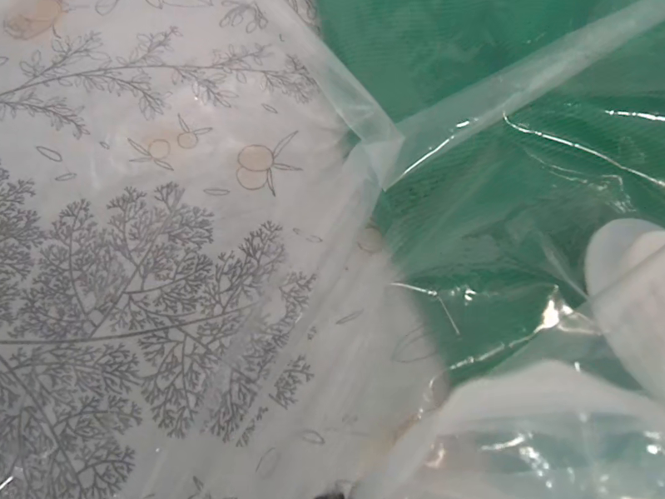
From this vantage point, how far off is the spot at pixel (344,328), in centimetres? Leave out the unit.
16.2
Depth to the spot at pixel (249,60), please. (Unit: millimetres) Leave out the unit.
187
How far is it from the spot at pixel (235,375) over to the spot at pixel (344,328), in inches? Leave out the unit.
1.3
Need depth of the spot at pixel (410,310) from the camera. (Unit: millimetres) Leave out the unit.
165
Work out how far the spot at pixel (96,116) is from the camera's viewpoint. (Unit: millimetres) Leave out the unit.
176
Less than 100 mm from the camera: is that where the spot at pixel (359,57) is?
no
